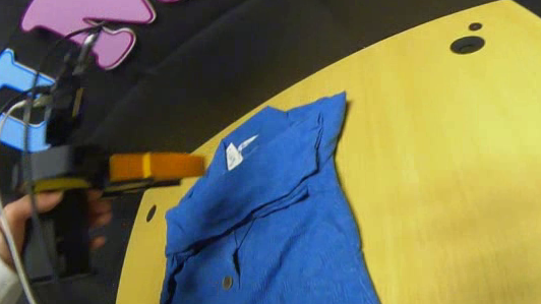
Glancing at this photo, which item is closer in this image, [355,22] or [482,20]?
[482,20]

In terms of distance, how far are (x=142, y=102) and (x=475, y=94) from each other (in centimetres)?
63.2

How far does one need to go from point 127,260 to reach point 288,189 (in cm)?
68.4

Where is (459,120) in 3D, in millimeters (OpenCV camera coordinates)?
(208, -52, 328)

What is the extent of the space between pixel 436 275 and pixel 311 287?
139 mm

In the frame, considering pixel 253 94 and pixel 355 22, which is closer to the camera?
pixel 355 22

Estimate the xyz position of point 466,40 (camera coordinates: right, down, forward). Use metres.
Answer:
(0.280, -0.222, 0.420)

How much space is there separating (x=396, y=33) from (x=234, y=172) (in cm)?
42.4

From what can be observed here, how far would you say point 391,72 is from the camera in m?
0.485

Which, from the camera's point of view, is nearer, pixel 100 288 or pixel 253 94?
pixel 253 94

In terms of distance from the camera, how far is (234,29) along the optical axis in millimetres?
551

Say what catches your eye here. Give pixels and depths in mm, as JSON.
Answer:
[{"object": "blue shirt", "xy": [273, 278], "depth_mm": 365}, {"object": "white label", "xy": [234, 155], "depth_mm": 658}]

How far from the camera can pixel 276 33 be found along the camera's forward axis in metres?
0.561

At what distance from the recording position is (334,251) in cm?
32.3

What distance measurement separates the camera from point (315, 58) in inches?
24.34

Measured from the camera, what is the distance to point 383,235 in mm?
300

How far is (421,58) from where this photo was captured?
460 millimetres

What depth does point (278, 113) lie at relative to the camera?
1.976ft
